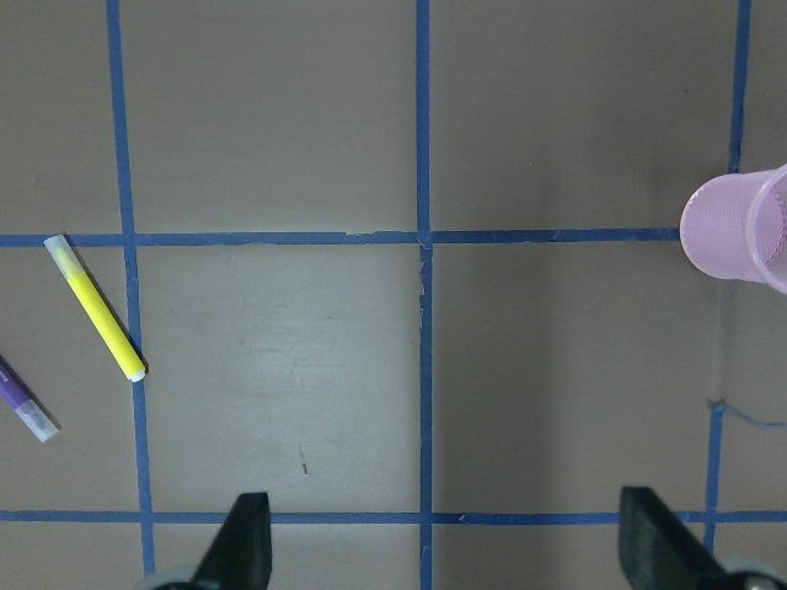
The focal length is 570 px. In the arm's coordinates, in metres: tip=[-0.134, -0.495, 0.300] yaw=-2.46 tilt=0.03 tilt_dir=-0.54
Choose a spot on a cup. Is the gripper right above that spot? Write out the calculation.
Cup: pixel (733, 220)
Where the gripper would land: (419, 336)
Gap right in the picture ≈ 0.207 m
Gap up in the picture ≈ 0.086 m
Picture right, in the arm's axes = (cos(yaw), sin(yaw)) = (cos(-2.46), sin(-2.46)) = (-0.777, -0.630)
Picture up, in the arm's axes = (-sin(yaw), cos(yaw)) = (0.630, -0.777)
Move = gap right * picture right + gap up * picture up = 0.207 * (-0.777, -0.630) + 0.086 * (0.630, -0.777) = (-0.107, -0.197) m
Target = tip + move = (-0.134, -0.495) + (-0.107, -0.197) = (-0.241, -0.692) m
Distance to move = sqrt((-0.107)^2 + (-0.197)^2) = 0.224 m
Lined up (within 0.02 m)? 0.224 >= 0.02, so no
